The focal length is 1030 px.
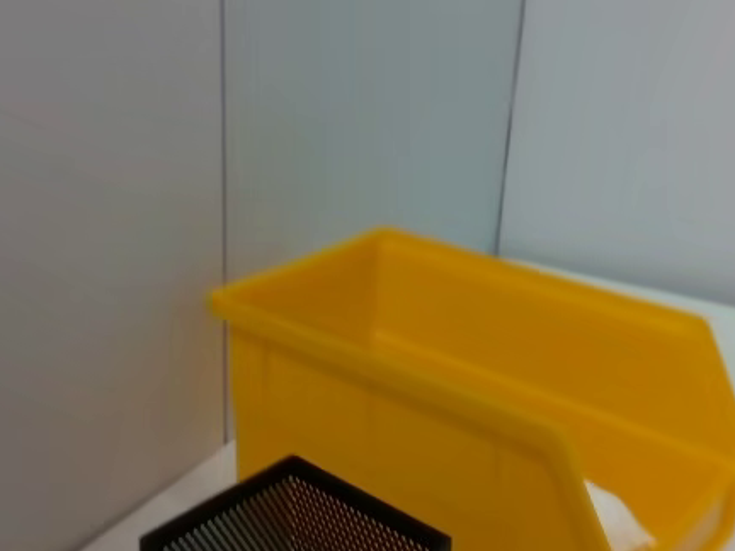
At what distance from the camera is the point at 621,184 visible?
870 mm

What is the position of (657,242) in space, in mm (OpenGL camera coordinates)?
(238, 27, -872)

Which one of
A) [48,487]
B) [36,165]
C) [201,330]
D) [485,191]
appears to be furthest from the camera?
[485,191]

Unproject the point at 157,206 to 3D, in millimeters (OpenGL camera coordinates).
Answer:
(-100, 33, -489)

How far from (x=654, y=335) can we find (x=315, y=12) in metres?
0.250

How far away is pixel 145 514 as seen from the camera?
52.6cm

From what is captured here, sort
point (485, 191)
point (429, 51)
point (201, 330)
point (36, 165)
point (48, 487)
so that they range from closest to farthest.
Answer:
point (36, 165) → point (48, 487) → point (201, 330) → point (429, 51) → point (485, 191)

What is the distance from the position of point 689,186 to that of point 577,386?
14.82 inches

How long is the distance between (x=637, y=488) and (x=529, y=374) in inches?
2.99

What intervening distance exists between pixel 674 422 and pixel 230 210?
0.802 ft

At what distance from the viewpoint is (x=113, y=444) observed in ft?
1.639

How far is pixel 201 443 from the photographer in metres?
0.568

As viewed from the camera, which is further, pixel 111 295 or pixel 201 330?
pixel 201 330

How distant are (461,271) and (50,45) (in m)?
0.245

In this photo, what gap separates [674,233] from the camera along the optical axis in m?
0.864

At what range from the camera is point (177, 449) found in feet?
1.802

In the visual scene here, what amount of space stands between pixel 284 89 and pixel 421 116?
0.599 feet

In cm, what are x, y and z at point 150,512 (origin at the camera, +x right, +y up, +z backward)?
(-11.2, -12.3, -52.8)

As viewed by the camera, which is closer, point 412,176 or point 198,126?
point 198,126

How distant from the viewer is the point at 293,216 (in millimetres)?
600

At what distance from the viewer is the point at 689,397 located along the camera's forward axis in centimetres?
49.3

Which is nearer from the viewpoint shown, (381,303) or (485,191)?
(381,303)

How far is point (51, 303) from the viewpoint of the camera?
44.1 centimetres
